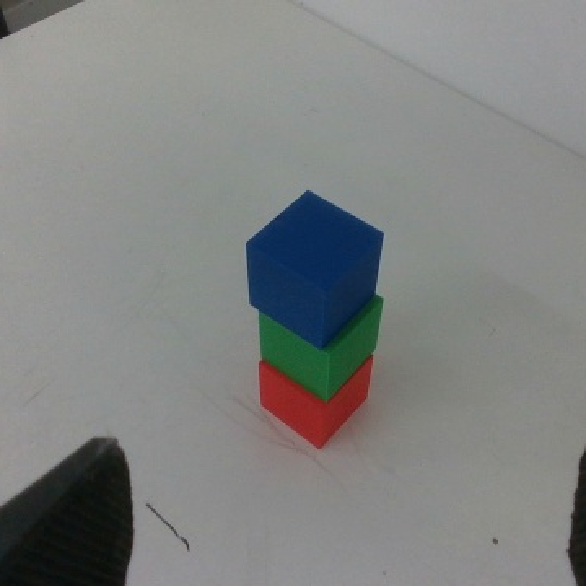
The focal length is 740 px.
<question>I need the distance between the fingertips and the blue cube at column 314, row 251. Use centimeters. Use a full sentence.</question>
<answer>The gap from the gripper tips to the blue cube at column 314, row 251 is around 24.8 cm.</answer>
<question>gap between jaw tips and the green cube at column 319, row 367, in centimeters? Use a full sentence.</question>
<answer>Distance from the claw tips to the green cube at column 319, row 367 is estimated at 28.1 cm.</answer>
